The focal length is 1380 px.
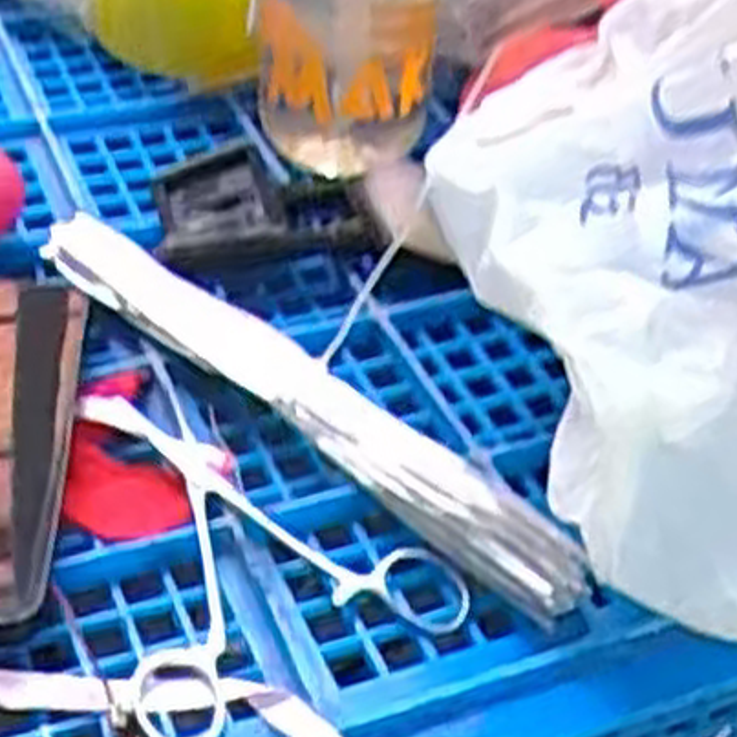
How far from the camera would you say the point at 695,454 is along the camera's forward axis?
430 millimetres

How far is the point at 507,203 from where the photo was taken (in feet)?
1.457

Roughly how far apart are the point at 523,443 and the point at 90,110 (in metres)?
0.277

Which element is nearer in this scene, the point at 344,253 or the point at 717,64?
the point at 717,64

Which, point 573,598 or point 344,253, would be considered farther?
point 344,253

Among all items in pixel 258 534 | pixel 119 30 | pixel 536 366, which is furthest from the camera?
pixel 119 30

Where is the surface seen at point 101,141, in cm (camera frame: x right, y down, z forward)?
(-12.4, -10.5, 63.2)

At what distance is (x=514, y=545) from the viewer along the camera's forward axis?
43.8 centimetres

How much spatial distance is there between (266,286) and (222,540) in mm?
161

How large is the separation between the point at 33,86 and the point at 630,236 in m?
0.343

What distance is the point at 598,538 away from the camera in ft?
1.343

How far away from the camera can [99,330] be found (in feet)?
1.734

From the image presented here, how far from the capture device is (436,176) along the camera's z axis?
470mm

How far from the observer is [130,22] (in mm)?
696

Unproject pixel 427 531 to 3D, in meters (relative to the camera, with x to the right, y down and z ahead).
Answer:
(0.019, 0.053, 0.457)

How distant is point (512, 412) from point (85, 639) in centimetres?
18.3

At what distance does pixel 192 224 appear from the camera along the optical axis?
57.4 centimetres

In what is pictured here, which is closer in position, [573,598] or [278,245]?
[573,598]

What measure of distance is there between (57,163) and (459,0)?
0.198 meters

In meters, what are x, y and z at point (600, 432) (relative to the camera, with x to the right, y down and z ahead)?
(0.067, 0.018, 0.404)

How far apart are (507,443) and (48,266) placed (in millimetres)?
193

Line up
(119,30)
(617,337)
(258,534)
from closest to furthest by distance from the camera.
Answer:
(617,337) < (258,534) < (119,30)

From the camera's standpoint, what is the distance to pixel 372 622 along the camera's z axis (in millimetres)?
447
